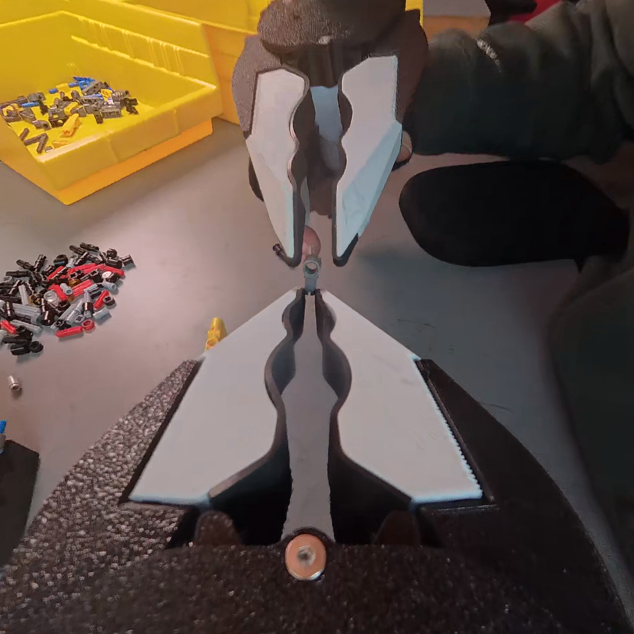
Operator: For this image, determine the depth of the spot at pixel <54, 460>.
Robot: about 19.8 centimeters
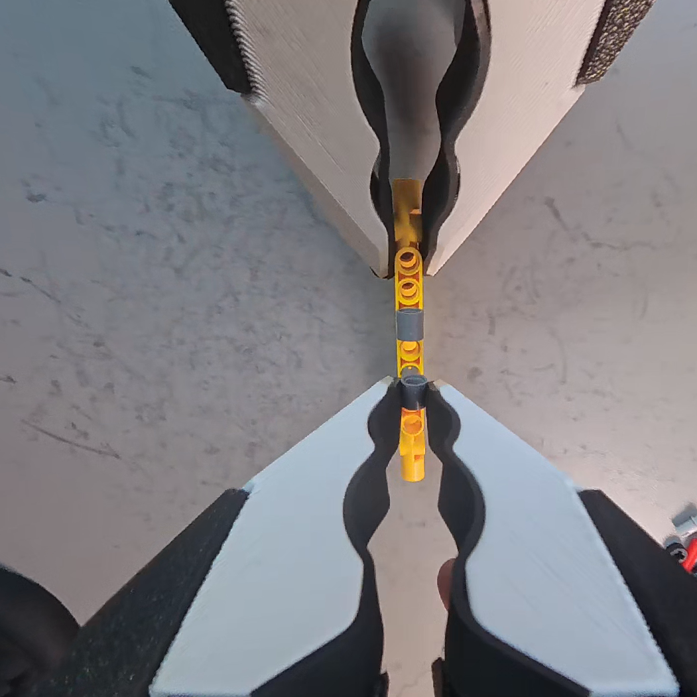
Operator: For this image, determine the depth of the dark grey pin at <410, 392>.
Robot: about 14.6 centimeters
